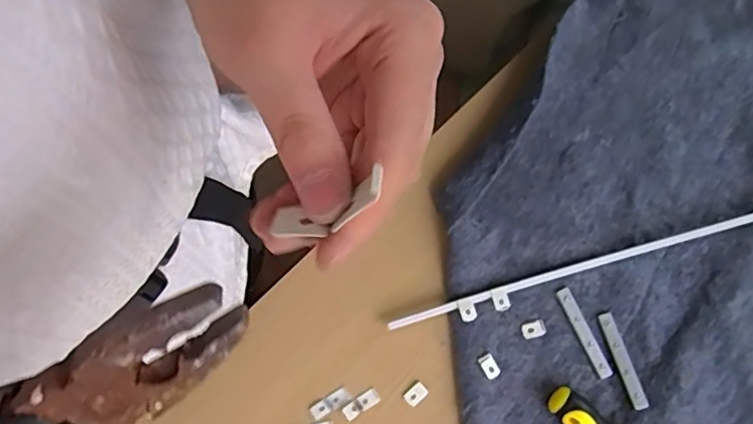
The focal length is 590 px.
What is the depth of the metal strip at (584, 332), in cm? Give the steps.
Edges: (560, 289), (607, 377)
Actual span: about 10.1 cm
Apparent span = sqrt((607 - 560)^2 + (377 - 289)^2) = 100 px
Distance from the camera = focal length * actual span / apparent span = 590 * 10.1 / 100 = 59.6 cm
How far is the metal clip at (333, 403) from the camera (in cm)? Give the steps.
Edges: (310, 414), (349, 392)
Actual span: about 4.4 cm
Apparent span = sqrt((349 - 310)^2 + (414 - 392)^2) = 45 px
Distance from the camera = focal length * actual span / apparent span = 590 * 4.4 / 45 = 57.7 cm
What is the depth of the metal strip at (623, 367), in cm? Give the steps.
Edges: (603, 313), (643, 409)
Actual span: about 10.4 cm
Apparent span = sqrt((643 - 603)^2 + (409 - 313)^2) = 104 px
Distance from the camera = focal length * actual span / apparent span = 590 * 10.4 / 104 = 59.0 cm
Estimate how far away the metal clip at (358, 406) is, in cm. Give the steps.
Edges: (344, 415), (377, 393)
Actual span: about 4.1 cm
Apparent span = sqrt((377 - 344)^2 + (415 - 393)^2) = 40 px
Distance from the camera = focal length * actual span / apparent span = 590 * 4.1 / 40 = 60.5 cm
